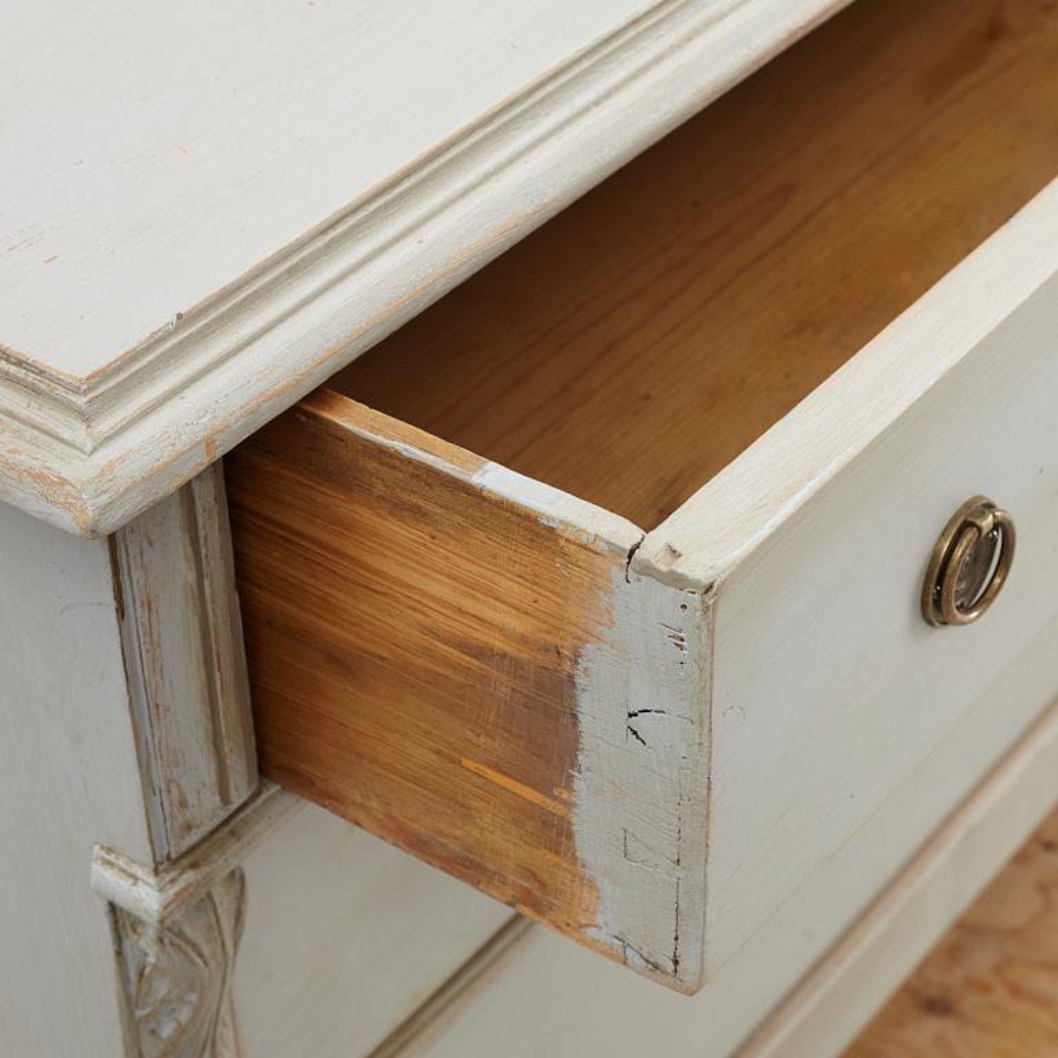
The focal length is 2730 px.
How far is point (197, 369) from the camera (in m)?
0.92
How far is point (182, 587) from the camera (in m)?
1.00
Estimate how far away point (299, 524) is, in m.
0.99
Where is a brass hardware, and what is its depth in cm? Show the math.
Location: (969, 564)
Edge pixels: (940, 627), (995, 504)
Size in the image = sqrt((995 - 940)^2 + (627 - 504)^2) = 135 px
True size ≈ 5.2 cm
Distance = focal length * true size / size in the image = 2730 * 5.2 / 135 = 105.2 cm
